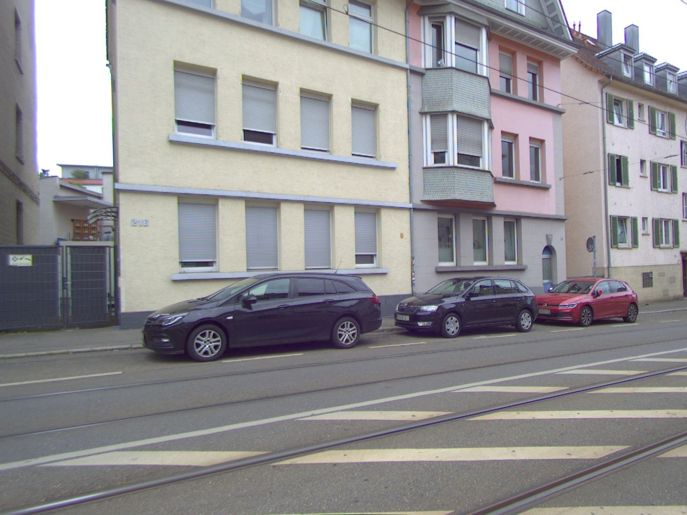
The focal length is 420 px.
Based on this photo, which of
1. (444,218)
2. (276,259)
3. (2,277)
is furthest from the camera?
(444,218)

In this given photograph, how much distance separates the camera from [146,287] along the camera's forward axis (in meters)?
10.4

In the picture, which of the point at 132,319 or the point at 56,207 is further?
the point at 56,207

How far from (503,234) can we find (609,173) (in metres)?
7.50

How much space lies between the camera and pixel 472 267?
51.0 ft

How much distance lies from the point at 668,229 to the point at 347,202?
67.1ft

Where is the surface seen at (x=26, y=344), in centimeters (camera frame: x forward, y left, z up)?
(826, 597, -158)

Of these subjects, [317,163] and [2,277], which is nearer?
[2,277]

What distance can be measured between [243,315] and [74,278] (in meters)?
5.48

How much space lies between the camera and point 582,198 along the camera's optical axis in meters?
20.5

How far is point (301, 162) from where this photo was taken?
12409 millimetres

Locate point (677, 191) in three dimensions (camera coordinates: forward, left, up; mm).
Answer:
(23337, -19118, 3637)

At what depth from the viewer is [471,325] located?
38.0 feet

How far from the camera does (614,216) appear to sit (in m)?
20.4

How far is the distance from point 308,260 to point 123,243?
4839 mm

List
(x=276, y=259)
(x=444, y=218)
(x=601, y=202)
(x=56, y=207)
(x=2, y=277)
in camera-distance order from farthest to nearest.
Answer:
(x=56, y=207), (x=601, y=202), (x=444, y=218), (x=276, y=259), (x=2, y=277)

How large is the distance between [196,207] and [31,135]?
12624 millimetres

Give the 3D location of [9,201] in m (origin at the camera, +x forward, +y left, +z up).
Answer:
(14.46, 10.95, 1.78)

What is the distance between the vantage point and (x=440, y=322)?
9.86 metres

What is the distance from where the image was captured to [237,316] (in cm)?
752

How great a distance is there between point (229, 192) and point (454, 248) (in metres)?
8.31

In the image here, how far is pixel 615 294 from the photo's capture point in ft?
44.4

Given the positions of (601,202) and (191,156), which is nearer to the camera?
(191,156)
